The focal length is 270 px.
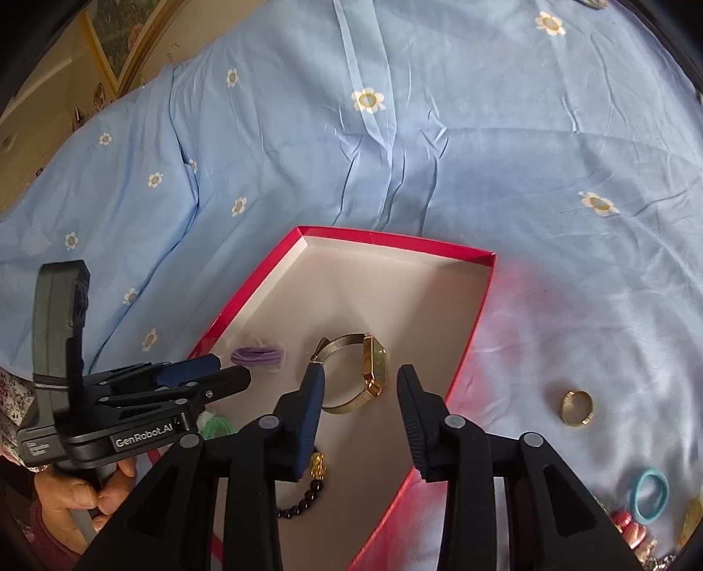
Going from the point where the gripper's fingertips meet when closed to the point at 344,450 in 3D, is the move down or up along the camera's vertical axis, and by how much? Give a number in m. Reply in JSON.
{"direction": "down", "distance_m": 0.058}

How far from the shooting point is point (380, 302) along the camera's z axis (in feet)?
0.72

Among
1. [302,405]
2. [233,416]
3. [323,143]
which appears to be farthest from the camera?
[323,143]

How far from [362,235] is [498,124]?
242 millimetres

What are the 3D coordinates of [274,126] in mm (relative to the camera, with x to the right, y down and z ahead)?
(-148, -314, 395)

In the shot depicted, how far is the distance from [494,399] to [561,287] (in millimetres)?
98

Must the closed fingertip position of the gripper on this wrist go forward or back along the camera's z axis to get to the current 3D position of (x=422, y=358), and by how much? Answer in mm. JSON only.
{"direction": "forward", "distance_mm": 48}

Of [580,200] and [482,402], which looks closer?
[482,402]

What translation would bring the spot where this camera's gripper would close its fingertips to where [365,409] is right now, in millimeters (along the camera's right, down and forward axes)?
(5, 35, 39)

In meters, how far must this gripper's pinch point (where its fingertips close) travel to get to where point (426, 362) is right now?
0.06

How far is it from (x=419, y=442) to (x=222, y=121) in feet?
2.15

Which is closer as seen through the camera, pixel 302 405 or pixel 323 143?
pixel 302 405

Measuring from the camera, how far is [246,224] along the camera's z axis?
430mm

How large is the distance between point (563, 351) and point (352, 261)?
7.78 inches

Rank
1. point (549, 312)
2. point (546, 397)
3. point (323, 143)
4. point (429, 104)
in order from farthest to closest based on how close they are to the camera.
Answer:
point (323, 143), point (429, 104), point (549, 312), point (546, 397)

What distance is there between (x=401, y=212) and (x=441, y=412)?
0.26 metres

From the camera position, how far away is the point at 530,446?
61 millimetres

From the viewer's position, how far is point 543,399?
0.13 m

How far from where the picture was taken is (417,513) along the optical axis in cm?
11.3

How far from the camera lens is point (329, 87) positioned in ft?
1.02

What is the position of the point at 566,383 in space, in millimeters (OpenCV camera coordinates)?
(132, 52, 127)

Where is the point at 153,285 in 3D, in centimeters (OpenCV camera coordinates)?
(-45.3, -3.5, 47.5)

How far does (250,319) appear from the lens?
257mm

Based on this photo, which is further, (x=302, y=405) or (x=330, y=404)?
(x=330, y=404)

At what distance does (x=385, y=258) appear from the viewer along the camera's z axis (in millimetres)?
244

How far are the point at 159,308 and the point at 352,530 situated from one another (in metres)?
0.47

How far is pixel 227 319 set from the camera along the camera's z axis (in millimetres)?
241
